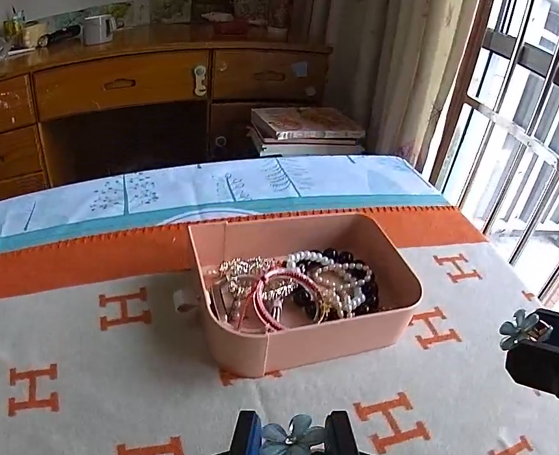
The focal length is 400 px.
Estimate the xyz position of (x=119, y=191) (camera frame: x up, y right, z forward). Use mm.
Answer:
(53, -200, 479)

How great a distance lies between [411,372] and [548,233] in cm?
68.0

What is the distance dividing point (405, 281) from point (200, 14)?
56.92 inches

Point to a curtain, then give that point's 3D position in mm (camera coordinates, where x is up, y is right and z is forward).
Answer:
[391,13], at (530, 257, 841)

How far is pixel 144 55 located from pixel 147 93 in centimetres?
11.4

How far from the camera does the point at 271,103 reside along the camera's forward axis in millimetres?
1156

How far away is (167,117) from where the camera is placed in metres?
1.343

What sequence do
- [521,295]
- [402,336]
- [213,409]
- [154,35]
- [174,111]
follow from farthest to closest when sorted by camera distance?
[174,111] → [154,35] → [521,295] → [402,336] → [213,409]

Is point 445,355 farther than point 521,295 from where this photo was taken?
No

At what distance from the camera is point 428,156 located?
32.85 inches

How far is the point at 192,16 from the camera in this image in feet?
4.569

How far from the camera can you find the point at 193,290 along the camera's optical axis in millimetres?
343

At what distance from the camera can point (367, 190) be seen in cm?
52.7

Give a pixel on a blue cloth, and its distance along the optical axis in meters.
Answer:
[172, 195], 0.474 meters

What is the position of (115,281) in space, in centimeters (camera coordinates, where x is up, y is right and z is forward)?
(-4.5, -15.2, 34.8)

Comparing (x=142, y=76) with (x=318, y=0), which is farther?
(x=318, y=0)

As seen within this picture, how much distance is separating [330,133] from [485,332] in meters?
0.696

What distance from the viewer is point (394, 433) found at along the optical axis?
0.822ft

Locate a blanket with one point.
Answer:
(80, 403)

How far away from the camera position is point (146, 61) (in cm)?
97.7
